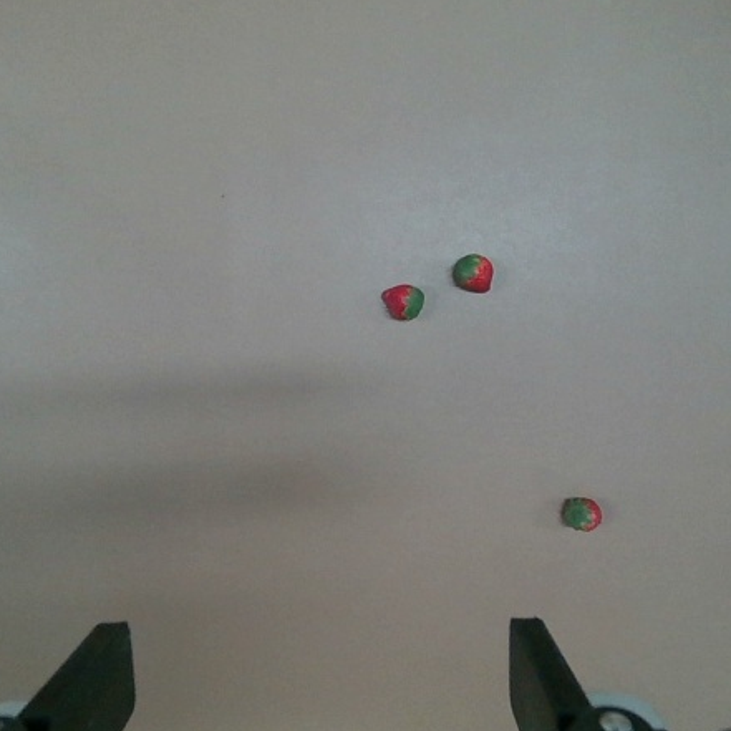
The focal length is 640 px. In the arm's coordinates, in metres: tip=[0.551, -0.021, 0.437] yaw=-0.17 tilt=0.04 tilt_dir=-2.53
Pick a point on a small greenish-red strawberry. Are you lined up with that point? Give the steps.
Small greenish-red strawberry: pixel (471, 272)
Going straight down, the gripper lands at: (359, 393)
Offset right in the image: about 0.099 m
Offset up in the image: about 0.108 m
Image right, in the arm's axes = (cos(yaw), sin(yaw)) = (cos(-0.17), sin(-0.17)) = (0.986, -0.169)
Image up, in the arm's axes = (-sin(yaw), cos(yaw)) = (0.169, 0.986)
Move = offset right * image right + offset up * image up = 0.099 * (0.986, -0.169) + 0.108 * (0.169, 0.986) = (0.116, 0.090) m
New position = tip + move = (0.551, -0.021) + (0.116, 0.090) = (0.667, 0.069) m
Distance to move = sqrt(0.116^2 + 0.090^2) = 0.147 m
Lined up (within 0.02 m)? 0.147 >= 0.02, so no
